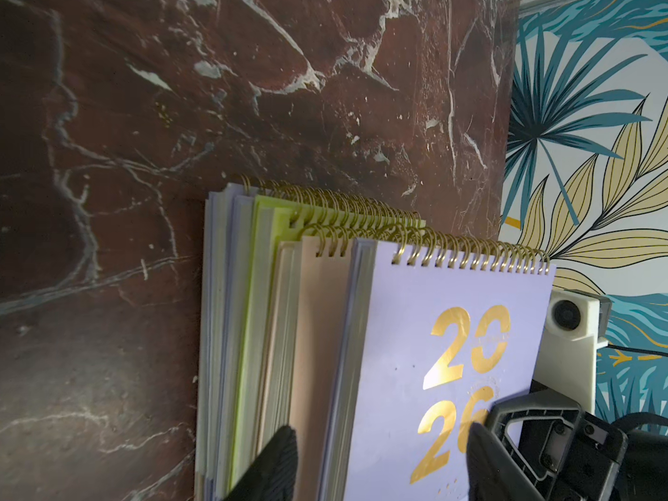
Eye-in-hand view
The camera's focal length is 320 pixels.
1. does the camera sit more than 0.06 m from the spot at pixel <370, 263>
Yes.
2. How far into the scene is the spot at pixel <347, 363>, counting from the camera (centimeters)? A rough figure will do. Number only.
12
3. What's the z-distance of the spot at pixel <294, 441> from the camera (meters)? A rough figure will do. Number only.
0.09
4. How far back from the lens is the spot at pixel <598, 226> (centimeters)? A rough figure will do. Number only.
56
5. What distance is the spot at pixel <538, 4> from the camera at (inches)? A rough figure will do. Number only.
25
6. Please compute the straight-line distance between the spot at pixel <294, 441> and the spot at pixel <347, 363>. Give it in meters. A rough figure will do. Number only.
0.03
